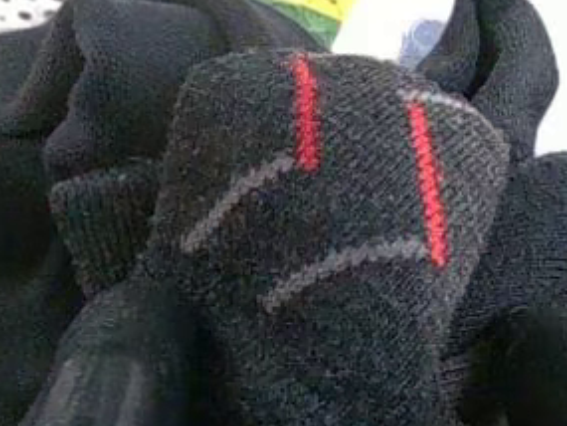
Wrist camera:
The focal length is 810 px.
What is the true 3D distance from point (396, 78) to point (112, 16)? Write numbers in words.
Five centimetres.

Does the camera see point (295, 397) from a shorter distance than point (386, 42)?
Yes.

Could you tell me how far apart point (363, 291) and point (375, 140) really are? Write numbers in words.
Two centimetres.

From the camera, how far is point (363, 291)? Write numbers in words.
Nine centimetres.

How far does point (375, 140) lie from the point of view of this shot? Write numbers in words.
Nine centimetres.

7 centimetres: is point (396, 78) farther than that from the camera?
Yes.

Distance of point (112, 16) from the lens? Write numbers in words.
Twelve centimetres.

